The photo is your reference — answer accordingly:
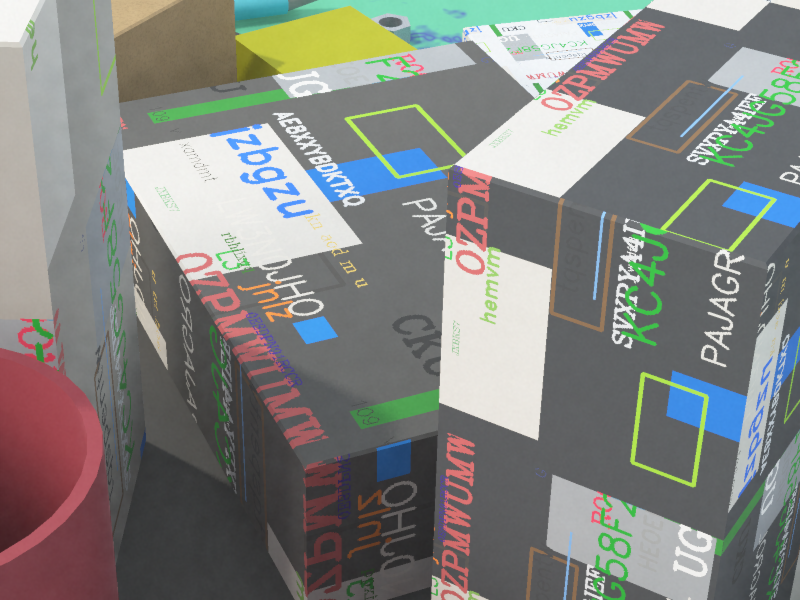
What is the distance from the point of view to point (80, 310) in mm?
411

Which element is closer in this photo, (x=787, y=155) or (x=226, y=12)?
(x=787, y=155)

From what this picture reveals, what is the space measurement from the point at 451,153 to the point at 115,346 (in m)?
0.147

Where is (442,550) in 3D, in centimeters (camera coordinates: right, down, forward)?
(0.9, 5.2, 36.2)

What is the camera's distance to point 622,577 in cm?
33.8

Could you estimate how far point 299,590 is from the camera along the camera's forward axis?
454 mm

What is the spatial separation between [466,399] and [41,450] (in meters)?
0.095

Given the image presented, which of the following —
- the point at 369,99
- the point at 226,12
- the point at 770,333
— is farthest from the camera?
the point at 226,12

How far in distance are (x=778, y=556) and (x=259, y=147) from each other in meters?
0.250

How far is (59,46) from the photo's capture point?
0.378m

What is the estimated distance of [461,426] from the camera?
0.341 m

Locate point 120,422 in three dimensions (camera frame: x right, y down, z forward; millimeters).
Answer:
(-76, 33, 471)

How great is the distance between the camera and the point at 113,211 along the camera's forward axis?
0.450m

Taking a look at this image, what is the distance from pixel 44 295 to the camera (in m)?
0.378

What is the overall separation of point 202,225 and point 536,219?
22.6cm

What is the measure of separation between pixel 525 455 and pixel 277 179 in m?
0.225

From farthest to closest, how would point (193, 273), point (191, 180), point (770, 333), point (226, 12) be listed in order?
point (226, 12), point (191, 180), point (193, 273), point (770, 333)

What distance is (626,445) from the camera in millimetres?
321

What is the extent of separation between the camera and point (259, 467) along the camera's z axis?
18.32 inches

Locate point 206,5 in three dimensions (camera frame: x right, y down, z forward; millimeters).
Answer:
(-71, -108, 631)

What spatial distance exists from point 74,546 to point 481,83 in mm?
314

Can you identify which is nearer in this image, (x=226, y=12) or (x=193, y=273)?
(x=193, y=273)

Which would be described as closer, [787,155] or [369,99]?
[787,155]
